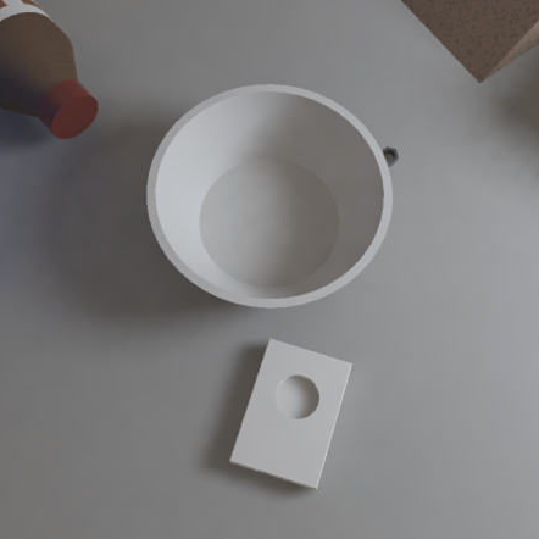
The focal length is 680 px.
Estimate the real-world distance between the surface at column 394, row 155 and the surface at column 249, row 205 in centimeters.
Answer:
about 9.0 cm
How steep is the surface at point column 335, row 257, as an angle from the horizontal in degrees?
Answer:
about 62 degrees
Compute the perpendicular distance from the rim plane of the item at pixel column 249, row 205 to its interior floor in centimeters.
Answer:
about 3.9 cm
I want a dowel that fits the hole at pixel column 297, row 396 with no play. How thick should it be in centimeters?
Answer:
about 2.3 cm
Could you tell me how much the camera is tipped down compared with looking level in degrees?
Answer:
about 70 degrees
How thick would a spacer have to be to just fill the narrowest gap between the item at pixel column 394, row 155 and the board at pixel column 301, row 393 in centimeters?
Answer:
about 12.1 cm
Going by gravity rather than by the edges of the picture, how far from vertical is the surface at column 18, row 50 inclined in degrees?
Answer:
about 60 degrees
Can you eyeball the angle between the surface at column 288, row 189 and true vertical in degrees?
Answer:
about 90 degrees
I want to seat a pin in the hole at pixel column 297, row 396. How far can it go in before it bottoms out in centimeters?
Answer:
about 0.5 cm
